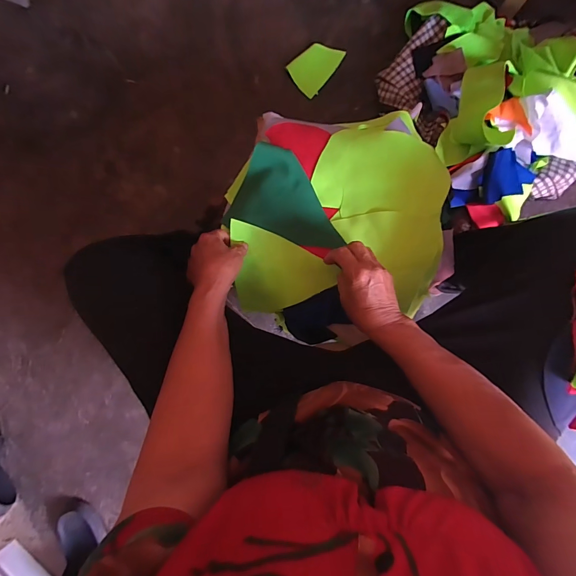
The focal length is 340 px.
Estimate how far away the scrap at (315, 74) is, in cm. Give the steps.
Endpoints: (344, 51), (307, 98)
True size ≈ 14.9 cm
Size in pixels = sqrt((344 - 307)^2 + (98 - 51)^2) = 60 px
Depth = focal length * true size / size in pixels = 340 * 14.9 / 60 = 84.4 cm
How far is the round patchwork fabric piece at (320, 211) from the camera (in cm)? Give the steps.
Endpoints: (337, 124), (337, 350)
True size ≈ 35.4 cm
Size in pixels = 350 - 124 = 226 px
Depth = focal length * true size / size in pixels = 340 * 35.4 / 226 = 53.3 cm
